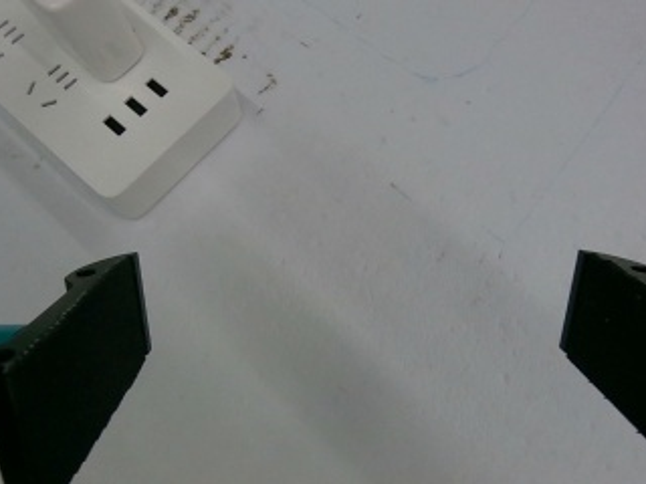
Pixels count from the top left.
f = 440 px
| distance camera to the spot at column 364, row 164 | 23.6 cm |
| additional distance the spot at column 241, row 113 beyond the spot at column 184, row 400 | 4.5 cm |
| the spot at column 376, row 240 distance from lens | 22.4 cm |
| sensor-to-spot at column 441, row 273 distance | 22.1 cm |
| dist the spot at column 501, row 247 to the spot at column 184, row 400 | 17.1 cm |
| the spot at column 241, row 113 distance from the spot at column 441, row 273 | 13.7 cm |
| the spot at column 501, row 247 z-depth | 22.6 cm |
